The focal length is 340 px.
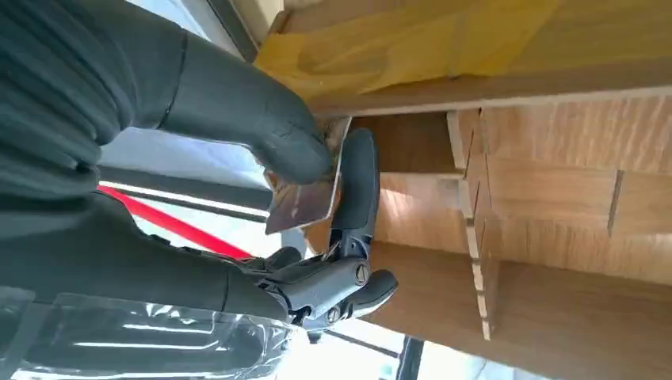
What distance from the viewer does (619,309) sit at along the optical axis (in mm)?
195

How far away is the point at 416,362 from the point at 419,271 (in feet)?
11.822

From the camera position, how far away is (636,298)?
19.5 centimetres

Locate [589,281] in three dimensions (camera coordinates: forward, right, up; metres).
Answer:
(0.208, 0.155, -0.055)

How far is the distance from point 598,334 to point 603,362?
0.047 feet

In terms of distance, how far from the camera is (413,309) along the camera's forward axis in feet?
0.795

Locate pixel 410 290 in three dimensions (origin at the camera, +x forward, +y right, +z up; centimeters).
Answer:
(25.0, 5.4, -7.2)

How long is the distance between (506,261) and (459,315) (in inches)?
1.95

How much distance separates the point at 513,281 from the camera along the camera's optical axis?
22.6 centimetres

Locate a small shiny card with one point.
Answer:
(304,203)

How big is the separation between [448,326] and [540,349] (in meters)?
0.053

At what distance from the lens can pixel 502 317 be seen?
217mm

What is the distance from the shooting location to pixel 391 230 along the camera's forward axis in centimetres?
26.7

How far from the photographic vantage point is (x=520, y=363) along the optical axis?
0.654 feet

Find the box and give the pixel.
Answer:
(554, 229)

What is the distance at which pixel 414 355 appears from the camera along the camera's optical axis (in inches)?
133.75
